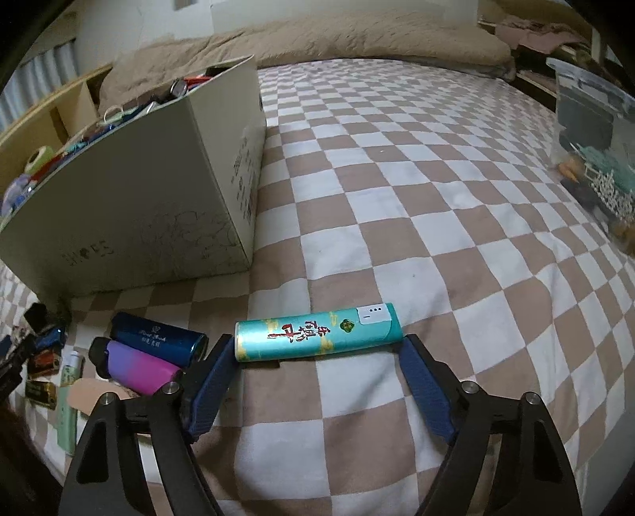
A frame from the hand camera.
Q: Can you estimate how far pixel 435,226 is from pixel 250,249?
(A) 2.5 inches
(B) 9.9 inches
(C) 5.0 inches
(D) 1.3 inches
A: C
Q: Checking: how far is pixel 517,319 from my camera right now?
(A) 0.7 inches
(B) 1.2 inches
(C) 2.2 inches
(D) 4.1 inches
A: D
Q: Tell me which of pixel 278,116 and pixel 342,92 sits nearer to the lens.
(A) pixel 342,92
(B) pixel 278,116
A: B
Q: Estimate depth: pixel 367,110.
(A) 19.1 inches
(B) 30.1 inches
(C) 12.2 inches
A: C
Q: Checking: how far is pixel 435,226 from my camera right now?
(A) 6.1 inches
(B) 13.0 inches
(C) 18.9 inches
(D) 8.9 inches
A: A
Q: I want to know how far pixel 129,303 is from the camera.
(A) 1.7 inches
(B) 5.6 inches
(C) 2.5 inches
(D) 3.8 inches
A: B
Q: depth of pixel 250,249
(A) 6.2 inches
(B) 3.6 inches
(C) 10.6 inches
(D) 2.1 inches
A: A
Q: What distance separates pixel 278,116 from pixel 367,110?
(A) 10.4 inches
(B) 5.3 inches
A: B
